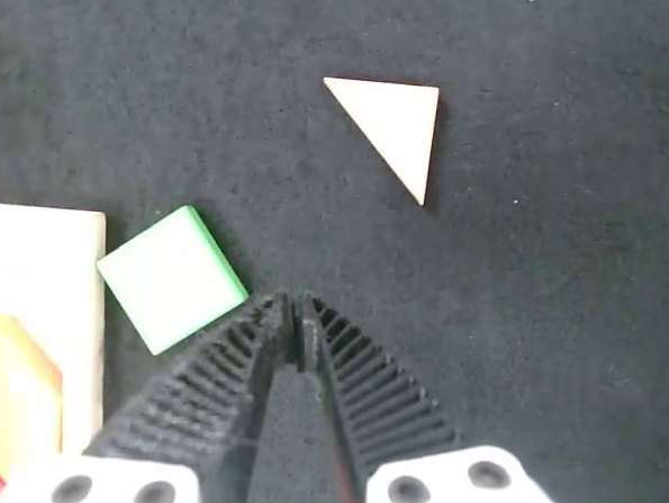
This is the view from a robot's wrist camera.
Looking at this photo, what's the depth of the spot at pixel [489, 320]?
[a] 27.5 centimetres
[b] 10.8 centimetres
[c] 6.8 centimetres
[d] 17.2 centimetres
d
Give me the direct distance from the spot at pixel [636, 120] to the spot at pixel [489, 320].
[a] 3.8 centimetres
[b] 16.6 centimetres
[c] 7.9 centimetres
c
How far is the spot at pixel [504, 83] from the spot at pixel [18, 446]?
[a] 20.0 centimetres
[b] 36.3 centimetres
a
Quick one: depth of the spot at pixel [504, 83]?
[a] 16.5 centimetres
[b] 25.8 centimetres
a
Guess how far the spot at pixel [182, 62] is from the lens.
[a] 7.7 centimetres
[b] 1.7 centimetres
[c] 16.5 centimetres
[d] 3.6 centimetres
c
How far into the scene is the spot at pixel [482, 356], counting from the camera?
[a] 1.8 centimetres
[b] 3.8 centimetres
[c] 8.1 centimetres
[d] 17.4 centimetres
d
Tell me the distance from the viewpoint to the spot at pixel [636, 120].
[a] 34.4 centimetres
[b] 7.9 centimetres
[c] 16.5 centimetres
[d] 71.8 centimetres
c
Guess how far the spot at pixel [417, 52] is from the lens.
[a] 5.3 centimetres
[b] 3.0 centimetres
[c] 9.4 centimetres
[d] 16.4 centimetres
d
